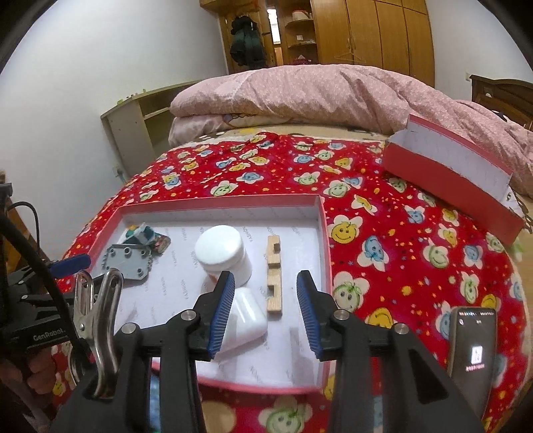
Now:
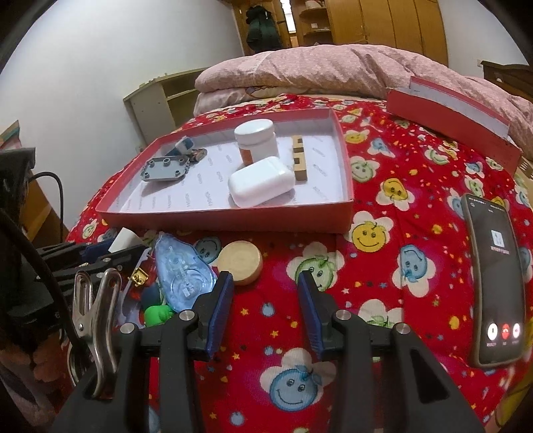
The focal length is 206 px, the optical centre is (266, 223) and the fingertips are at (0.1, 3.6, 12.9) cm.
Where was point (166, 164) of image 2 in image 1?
[127, 255]
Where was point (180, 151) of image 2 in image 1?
[140, 241]
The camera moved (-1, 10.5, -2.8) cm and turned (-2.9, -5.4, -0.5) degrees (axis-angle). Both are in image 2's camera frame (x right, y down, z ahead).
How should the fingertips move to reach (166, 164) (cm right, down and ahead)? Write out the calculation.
Same point in image 1: (127, 255)
Lens distortion: too large to triangulate
Estimated depth ~ 24.6 cm
Right of the camera ~ -13.6 cm
Down from the camera ~ -7.9 cm
Offset = (right, down, depth) - fingertips = (-13.6, -7.9, 24.6) - (0.1, 3.6, 12.9) = (-13.7, -11.5, 11.7) cm
Between the fingers? no
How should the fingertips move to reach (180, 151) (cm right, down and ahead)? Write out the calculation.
Same point in image 1: (140, 241)
Lens distortion: too large to triangulate
Estimated depth ~ 24.8 cm
Right of the camera ~ -11.6 cm
Down from the camera ~ -9.8 cm
Offset = (right, down, depth) - fingertips = (-11.6, -9.8, 24.8) - (0.1, 3.6, 12.9) = (-11.7, -13.4, 11.9) cm
Between the fingers? no
